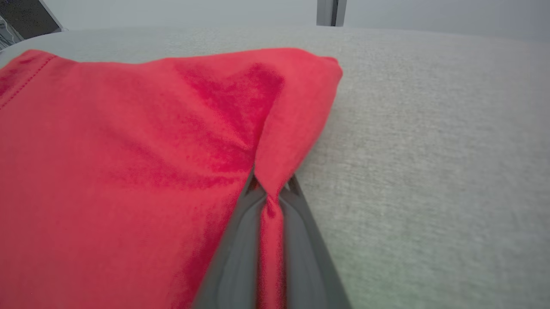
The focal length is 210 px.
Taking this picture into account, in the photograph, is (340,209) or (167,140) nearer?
(340,209)

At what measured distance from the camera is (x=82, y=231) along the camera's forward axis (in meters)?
0.095

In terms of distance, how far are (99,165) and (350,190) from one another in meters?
0.135

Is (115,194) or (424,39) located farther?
(424,39)

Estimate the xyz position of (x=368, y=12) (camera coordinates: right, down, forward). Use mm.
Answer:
(203, -299, 440)

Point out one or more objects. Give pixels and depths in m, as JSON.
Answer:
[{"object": "red garment", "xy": [129, 163], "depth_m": 0.114}]

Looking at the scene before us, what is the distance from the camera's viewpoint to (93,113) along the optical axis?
0.135 metres

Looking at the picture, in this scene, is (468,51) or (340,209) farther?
(468,51)

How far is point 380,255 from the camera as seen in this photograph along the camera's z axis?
0.270ft

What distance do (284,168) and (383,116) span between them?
0.081m

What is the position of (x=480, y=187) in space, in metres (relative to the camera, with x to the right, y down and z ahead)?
(0.098, 0.017, 0.095)

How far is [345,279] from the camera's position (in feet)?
0.258

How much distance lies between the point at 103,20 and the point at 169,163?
0.878 metres

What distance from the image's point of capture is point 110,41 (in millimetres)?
269

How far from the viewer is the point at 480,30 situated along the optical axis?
395 millimetres

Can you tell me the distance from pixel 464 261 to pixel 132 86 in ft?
0.662

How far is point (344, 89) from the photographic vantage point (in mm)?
149

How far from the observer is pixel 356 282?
7.8 cm
